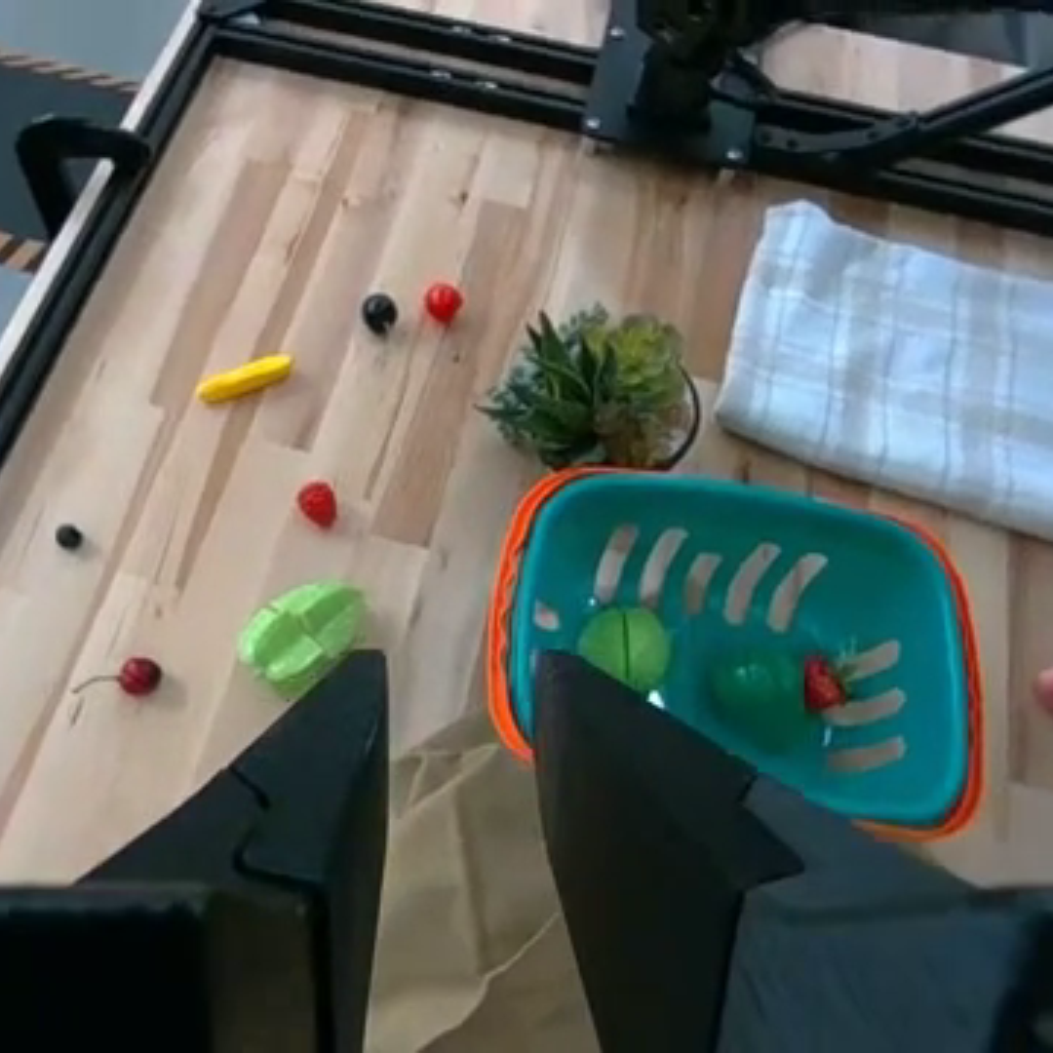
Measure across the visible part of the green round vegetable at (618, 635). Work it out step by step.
Actual span ≈ 4.8 cm
Endpoints: (592, 620), (667, 665)
Span in the image = sqrt((667 - 592)^2 + (665 - 620)^2) = 87 px
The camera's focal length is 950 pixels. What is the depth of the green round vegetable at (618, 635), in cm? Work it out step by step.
Distance = focal length * actual span / span in the image = 950 * 4.8 / 87 = 52.4 cm
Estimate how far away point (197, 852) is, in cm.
6.2
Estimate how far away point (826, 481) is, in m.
0.615
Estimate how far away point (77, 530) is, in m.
0.586
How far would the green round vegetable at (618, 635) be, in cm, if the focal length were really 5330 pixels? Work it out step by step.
Distance = focal length * actual span / span in the image = 5330 * 4.8 / 87 = 294.1 cm
